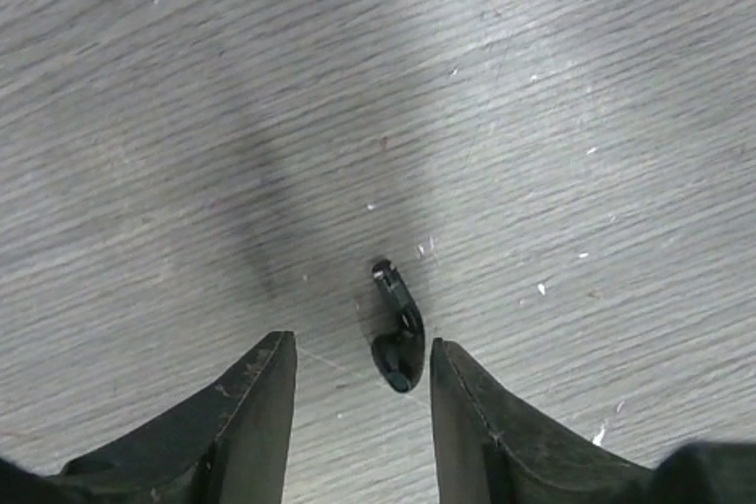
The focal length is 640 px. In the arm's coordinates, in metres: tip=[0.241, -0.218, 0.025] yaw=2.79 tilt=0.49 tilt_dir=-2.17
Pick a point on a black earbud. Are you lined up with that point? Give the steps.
Black earbud: at (398, 352)
Where the gripper would land: (353, 322)
Gap right in the image ≈ 0.011 m
Gap up in the image ≈ -0.008 m
Image right, in the arm's axes = (cos(yaw), sin(yaw)) = (cos(2.79), sin(2.79)) = (-0.939, 0.344)
Image up, in the arm's axes = (-sin(yaw), cos(yaw)) = (-0.344, -0.939)
Move = gap right × image right + gap up × image up = 0.011 × (-0.939, 0.344) + (-0.008) × (-0.344, -0.939) = (-0.008, 0.011) m
Target = tip + move = (0.241, -0.218) + (-0.008, 0.011) = (0.233, -0.207) m
Length of the move = √((-0.008)² + 0.011²) = 0.014 m
Lined up (within 0.02 m)? 0.014 < 0.02, so yes
